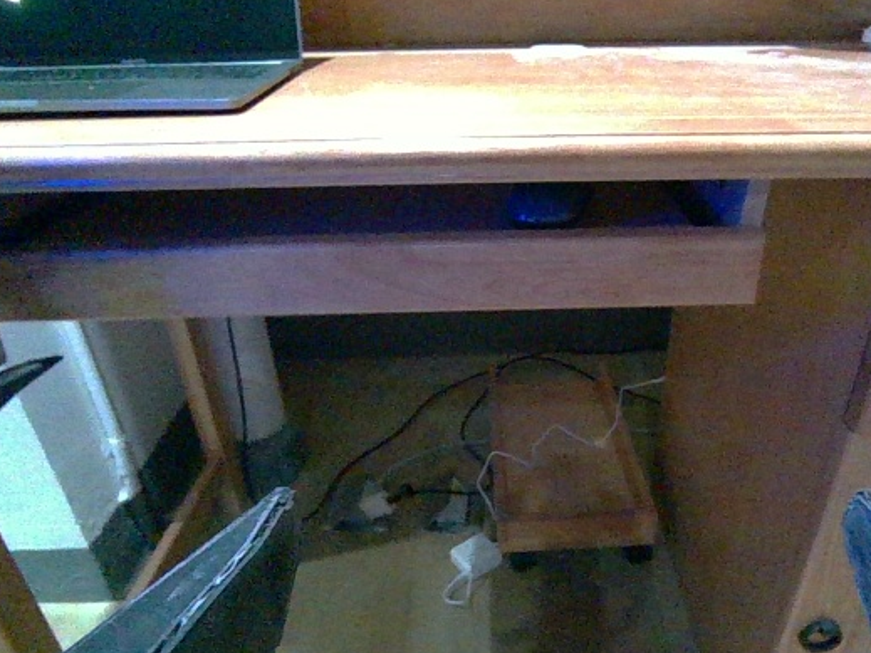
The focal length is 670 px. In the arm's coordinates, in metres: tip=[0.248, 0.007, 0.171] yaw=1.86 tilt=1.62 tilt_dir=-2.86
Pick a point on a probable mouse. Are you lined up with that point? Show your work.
Probable mouse: at (546, 205)
Going straight down, the gripper lands at: (563, 615)
Gap right in the image ≈ 0.012 m, ignoring height (the point only appears left of the landing spot because of the viewpoint)
Gap up in the image ≈ 0.327 m
Image right, in the arm's axes = (cos(yaw), sin(yaw)) = (cos(1.86), sin(1.86)) = (-0.285, 0.958)
Image up, in the arm's axes = (-sin(yaw), cos(yaw)) = (-0.958, -0.285)
Move = gap right × image right + gap up × image up = 0.012 × (-0.285, 0.958) + 0.327 × (-0.958, -0.285) = (-0.317, -0.082) m
Target = tip + move = (0.248, 0.007) + (-0.317, -0.082) = (-0.069, -0.075) m
Length of the move = √((-0.317)² + (-0.082)²) = 0.327 m
Lined up (within 0.02 m)? 0.327 ≥ 0.02, so no
